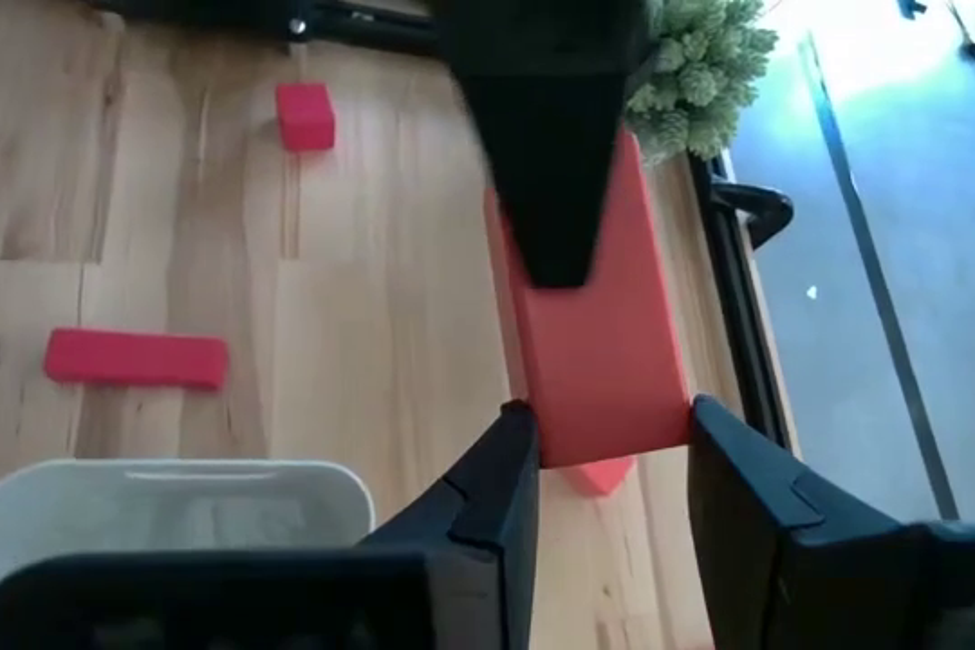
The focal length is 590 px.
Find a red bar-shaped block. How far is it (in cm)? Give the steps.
Pixel: (91, 358)
Endpoints: (134, 385), (137, 335)
Apparent size = sqrt((137 - 134)^2 + (385 - 335)^2) = 50 px
Real size ≈ 2.6 cm
Distance = focal length * real size / apparent size = 590 * 2.6 / 50 = 30.7 cm
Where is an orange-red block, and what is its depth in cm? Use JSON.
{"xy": [593, 349], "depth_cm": 10.4}
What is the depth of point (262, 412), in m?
0.32
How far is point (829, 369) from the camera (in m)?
1.65
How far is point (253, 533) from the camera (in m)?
0.30
